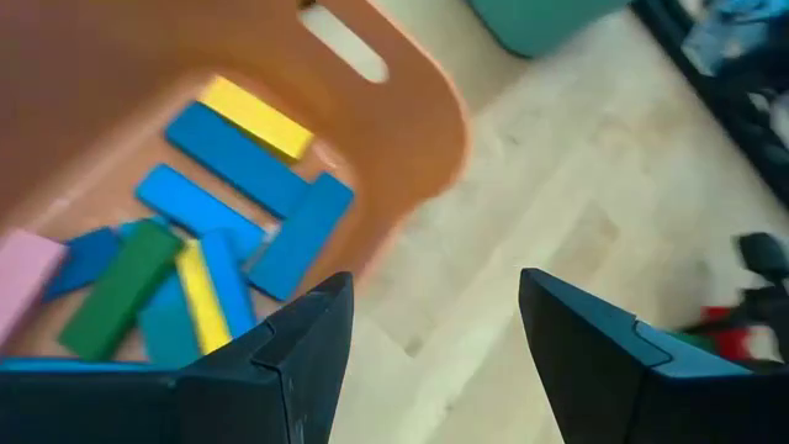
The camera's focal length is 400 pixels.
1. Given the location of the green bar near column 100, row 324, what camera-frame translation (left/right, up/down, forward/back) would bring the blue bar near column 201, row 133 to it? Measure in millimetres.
25 left, 108 down, 52 back
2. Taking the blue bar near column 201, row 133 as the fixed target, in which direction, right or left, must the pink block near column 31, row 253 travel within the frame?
right
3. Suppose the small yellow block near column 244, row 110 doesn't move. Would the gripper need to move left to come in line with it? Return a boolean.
true
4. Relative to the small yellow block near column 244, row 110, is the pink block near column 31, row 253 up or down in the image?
down
